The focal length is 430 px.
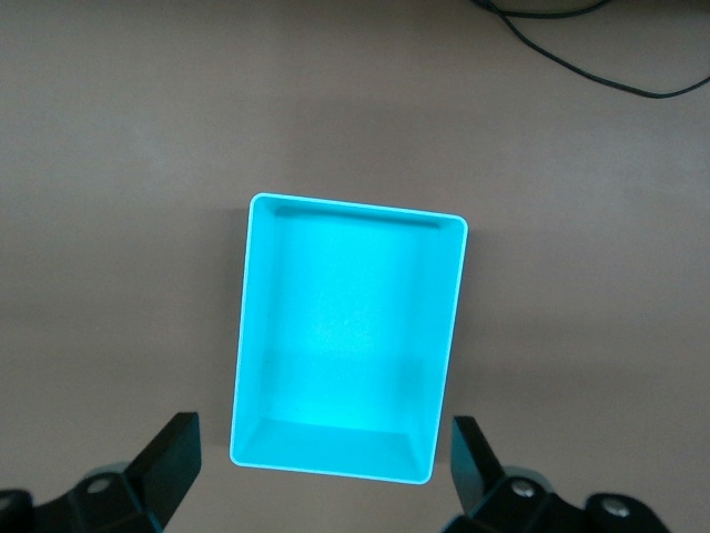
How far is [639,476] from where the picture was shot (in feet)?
2.01

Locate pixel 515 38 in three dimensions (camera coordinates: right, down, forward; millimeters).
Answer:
(205, -298, 553)

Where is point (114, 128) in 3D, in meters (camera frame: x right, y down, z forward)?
(-0.322, -0.185, 0.564)

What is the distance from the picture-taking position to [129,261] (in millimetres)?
581

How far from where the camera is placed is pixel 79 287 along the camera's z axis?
1.919ft

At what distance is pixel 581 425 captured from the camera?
1.988ft

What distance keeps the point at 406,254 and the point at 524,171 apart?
0.19 metres

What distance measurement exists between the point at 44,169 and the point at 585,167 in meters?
0.72

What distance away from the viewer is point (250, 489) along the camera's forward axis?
0.62 metres

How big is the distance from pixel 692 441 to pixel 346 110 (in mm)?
672

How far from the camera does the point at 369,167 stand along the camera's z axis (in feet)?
1.87

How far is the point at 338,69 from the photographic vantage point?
1.825 feet

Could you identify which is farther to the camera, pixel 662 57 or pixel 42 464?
pixel 42 464

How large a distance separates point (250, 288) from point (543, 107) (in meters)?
0.44

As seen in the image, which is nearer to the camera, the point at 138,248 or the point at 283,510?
the point at 138,248

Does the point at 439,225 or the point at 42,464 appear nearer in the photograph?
the point at 439,225

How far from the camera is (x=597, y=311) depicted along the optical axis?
589 millimetres
